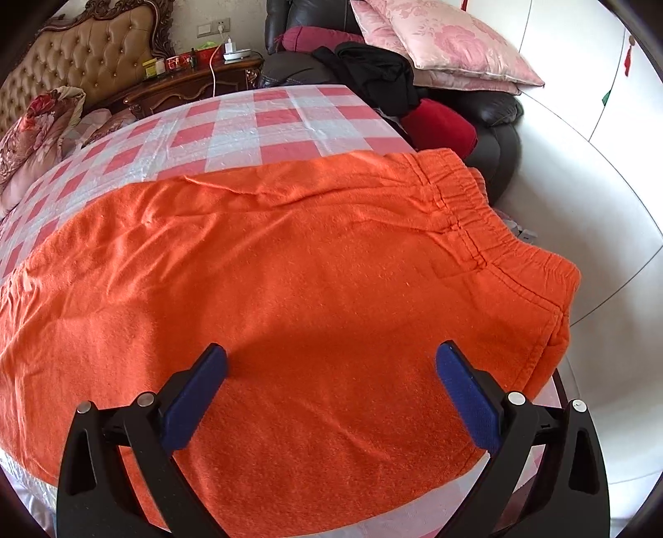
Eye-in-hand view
(1) Estimate the distance between the camera and the surface at column 362, row 279. (Unit: mm) Return JSON.
Solution: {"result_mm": 134}
(2) I want to know how far the surface at column 362, row 279 is from the surface at column 356, row 447. (Unit: mm) Return JSON.
Solution: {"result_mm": 84}
(3) How far apart, point to point, are the surface at column 139, row 282 and the surface at column 403, row 344 (mm)? Return JSON.
Solution: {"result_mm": 151}
(4) Length of the straight line joining the surface at column 371, row 455 and the surface at column 512, row 132 (mm)? Return JSON.
Solution: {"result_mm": 1028}
(5) Can you tell me whether the surface at column 139, row 282 or the surface at column 371, row 455 is closer to the camera? Return JSON.
Solution: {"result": "surface at column 371, row 455"}
(6) Quick one: the surface at column 512, row 132 or the surface at column 403, row 344, which is farther out from the camera? Return JSON.
Solution: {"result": "surface at column 512, row 132"}
(7) If I'm looking through this camera, how far away is the surface at column 441, row 253 (mm)? Return JSON.
Solution: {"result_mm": 145}
